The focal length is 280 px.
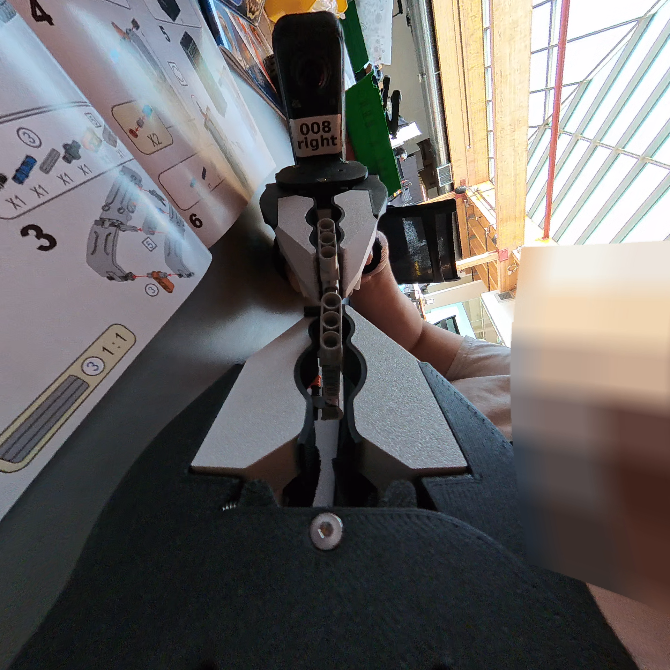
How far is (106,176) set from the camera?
0.099 metres

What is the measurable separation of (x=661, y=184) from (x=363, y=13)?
6212 mm

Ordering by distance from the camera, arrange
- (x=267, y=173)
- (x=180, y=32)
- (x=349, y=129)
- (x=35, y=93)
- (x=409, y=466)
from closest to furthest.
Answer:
(x=409, y=466), (x=35, y=93), (x=180, y=32), (x=267, y=173), (x=349, y=129)

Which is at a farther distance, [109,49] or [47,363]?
[109,49]

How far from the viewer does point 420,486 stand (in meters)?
0.061

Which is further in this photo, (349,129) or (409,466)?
(349,129)

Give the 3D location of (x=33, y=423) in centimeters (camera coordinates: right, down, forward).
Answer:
(-8.2, 2.4, 7.7)

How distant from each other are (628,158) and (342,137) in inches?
296.95

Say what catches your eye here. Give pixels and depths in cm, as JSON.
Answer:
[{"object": "grey counter", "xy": [224, 326], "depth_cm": 16.4}]

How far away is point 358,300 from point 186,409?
12.43 inches

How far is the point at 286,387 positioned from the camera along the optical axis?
86 mm

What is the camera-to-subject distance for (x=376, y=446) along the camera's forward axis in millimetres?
68

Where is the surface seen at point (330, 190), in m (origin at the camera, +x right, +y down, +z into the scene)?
(-0.003, -0.108, 0.209)

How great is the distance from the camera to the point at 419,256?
118.4 centimetres

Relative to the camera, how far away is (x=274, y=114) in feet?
1.063

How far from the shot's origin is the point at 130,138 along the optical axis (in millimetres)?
127

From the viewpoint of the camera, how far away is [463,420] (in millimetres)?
75

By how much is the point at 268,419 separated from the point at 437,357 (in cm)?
42.5
